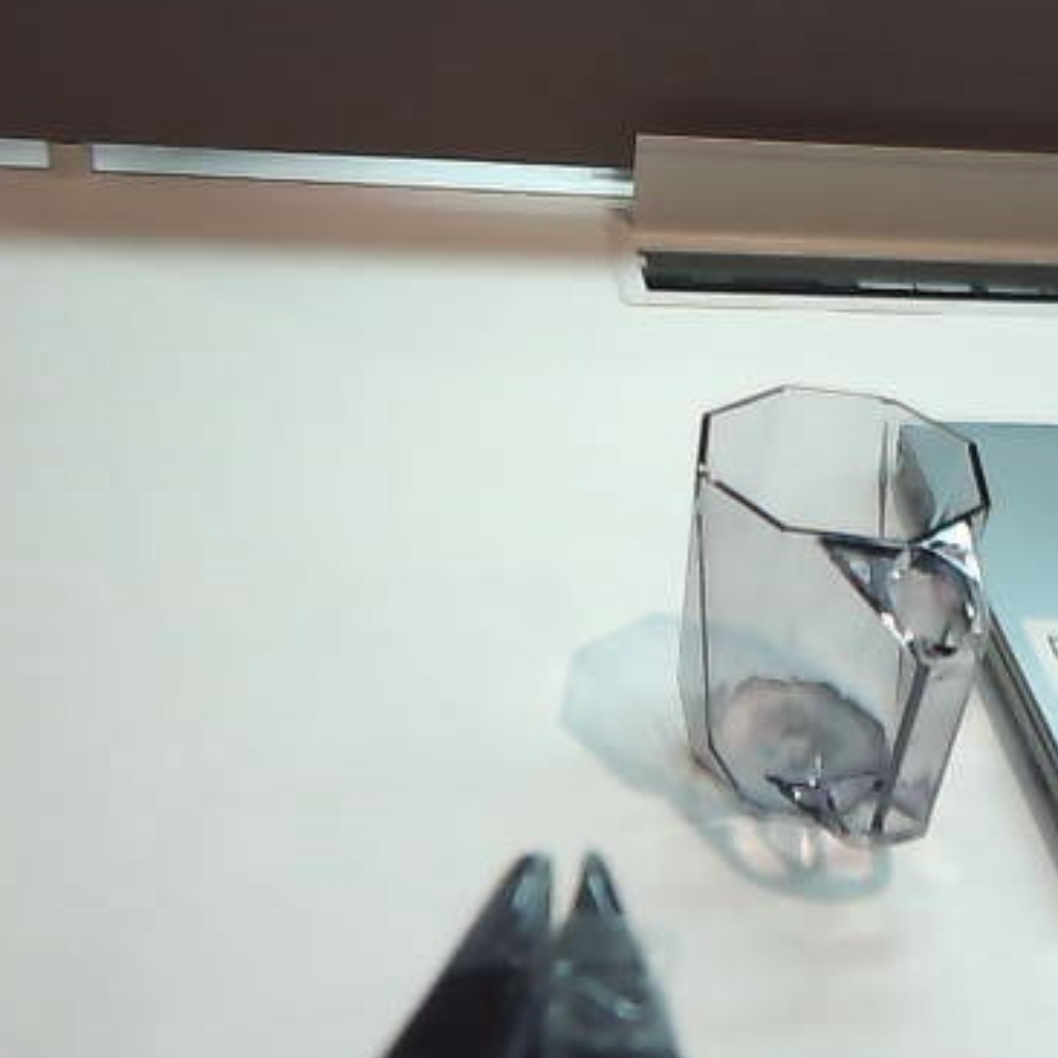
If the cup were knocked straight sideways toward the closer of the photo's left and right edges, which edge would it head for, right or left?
right
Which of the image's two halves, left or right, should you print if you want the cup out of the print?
left
